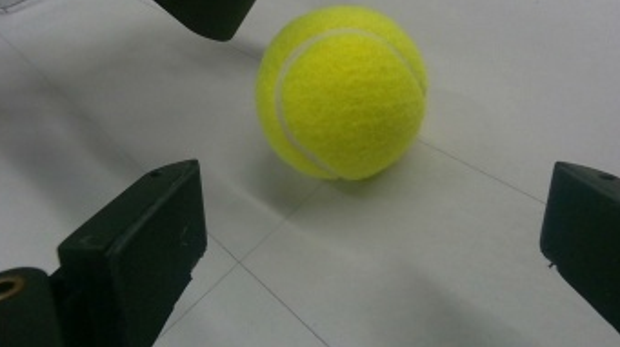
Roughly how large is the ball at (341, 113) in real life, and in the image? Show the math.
Real size ≈ 6.1 cm
Endpoints: (341, 6), (341, 178)
Size in the image = 178 - 6 = 172 px
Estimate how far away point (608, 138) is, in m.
0.168
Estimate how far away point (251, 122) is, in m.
0.203
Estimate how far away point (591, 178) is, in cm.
7.6
